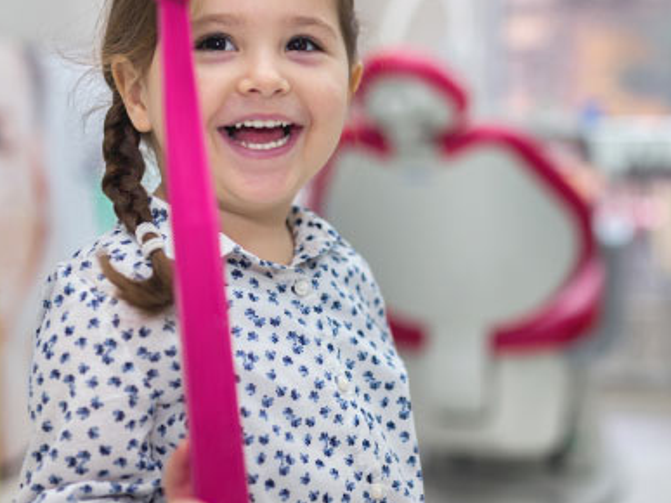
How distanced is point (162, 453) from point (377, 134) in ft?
5.88

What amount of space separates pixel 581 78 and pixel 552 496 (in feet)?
8.03

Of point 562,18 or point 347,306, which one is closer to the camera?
point 347,306

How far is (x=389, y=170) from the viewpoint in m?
2.50

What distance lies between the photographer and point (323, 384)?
808 mm

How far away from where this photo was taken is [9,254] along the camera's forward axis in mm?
2839

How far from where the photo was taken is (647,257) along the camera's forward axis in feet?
15.3

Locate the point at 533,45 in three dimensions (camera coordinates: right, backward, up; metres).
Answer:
(0.86, -4.89, 0.90)

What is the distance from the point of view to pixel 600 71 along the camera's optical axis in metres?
4.78

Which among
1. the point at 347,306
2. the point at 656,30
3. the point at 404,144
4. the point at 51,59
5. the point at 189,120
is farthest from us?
the point at 656,30

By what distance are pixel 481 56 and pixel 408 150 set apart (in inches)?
100

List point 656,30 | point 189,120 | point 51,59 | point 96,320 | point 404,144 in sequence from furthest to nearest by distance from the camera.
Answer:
1. point 656,30
2. point 51,59
3. point 404,144
4. point 96,320
5. point 189,120

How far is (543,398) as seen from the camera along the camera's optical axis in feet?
8.50

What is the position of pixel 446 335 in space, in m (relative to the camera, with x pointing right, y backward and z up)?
(0.25, -2.54, -0.19)

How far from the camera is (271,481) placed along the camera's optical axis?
77 cm

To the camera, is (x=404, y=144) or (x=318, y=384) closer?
(x=318, y=384)

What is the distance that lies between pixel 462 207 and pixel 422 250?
133 mm

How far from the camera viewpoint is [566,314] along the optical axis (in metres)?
2.53

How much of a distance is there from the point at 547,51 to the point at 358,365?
4225 mm

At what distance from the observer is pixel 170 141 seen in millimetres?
582

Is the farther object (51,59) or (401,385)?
(51,59)

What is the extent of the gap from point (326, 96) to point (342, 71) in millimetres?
32

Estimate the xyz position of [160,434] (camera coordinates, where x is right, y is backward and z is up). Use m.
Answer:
(-0.11, -0.76, -0.12)
